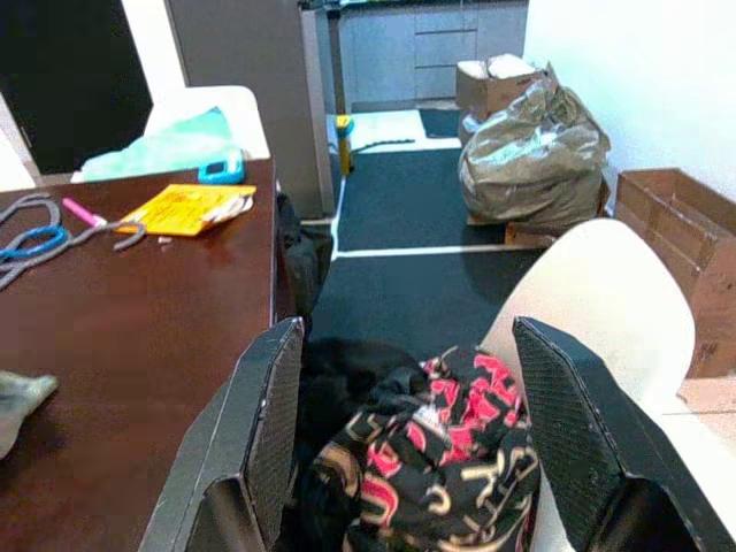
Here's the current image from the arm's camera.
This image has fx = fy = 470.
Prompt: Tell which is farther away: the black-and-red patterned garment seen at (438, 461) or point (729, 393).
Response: Point (729, 393) is the farther one.

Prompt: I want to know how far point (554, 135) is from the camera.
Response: It's 59.4 in away.

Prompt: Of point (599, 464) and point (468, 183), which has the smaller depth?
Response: Closer: point (599, 464)

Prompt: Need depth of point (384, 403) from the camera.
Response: Looks like 19.8 in.

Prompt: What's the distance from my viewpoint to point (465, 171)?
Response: 63.3 in or so.

